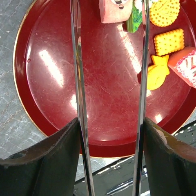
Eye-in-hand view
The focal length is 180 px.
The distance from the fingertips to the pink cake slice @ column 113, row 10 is 0.14 m.
